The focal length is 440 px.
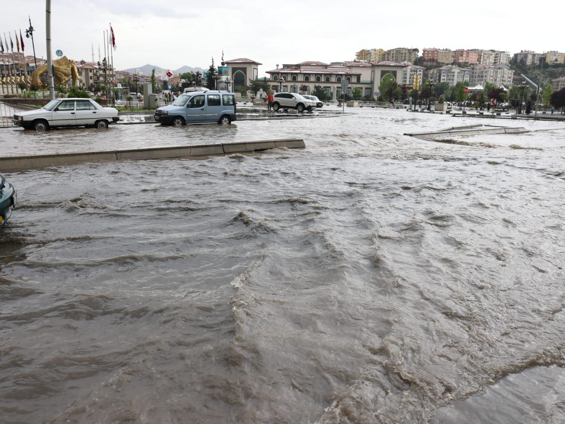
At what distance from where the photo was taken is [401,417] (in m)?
2.61

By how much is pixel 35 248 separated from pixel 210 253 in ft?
6.78

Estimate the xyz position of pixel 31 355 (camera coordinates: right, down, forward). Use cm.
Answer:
(-181, 103, 315)

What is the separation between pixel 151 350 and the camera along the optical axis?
127 inches

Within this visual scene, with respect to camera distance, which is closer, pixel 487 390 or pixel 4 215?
pixel 487 390

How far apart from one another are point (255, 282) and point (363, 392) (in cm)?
184

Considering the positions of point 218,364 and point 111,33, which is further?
point 111,33

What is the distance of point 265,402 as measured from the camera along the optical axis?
8.88ft

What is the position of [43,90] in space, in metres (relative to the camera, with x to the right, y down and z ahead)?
(-21.45, -10.89, 39.31)

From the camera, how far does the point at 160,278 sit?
4474 mm

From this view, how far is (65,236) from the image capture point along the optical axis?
18.6ft

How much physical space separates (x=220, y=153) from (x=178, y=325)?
10.2 m

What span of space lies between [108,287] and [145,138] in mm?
13147

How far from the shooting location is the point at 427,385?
289cm

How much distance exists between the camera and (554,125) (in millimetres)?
34348

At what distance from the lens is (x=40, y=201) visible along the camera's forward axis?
737 centimetres

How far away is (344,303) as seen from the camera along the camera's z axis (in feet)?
13.2

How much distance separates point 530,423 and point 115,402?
98.0 inches

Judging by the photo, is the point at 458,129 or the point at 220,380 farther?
the point at 458,129

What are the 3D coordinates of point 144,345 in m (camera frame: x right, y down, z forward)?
(-1.03, 1.00, 3.28)

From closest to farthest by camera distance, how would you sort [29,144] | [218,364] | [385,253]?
[218,364] < [385,253] < [29,144]

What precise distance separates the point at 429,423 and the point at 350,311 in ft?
4.51

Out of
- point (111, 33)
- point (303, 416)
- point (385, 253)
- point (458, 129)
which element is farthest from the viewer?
point (111, 33)
